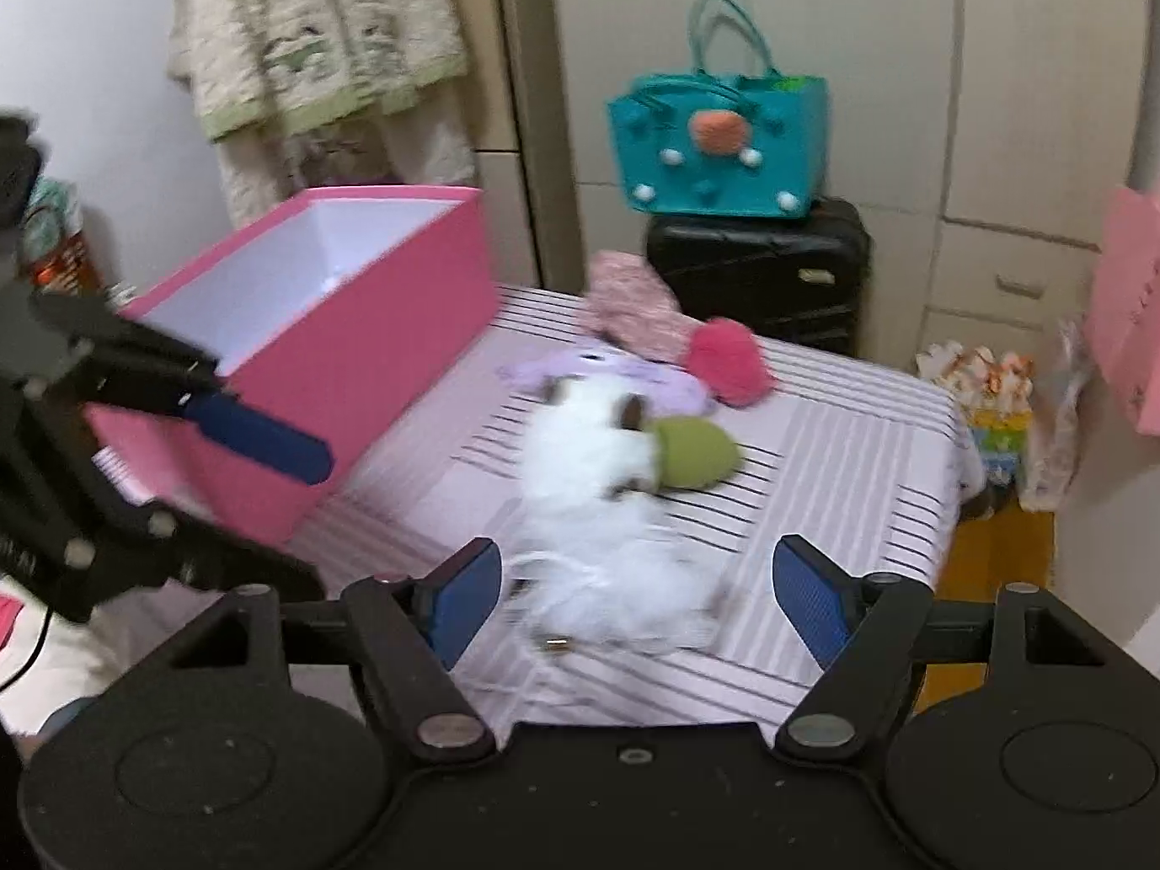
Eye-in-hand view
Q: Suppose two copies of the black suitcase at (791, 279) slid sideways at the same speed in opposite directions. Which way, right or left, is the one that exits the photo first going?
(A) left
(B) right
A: B
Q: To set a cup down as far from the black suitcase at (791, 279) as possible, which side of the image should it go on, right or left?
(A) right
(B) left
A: B
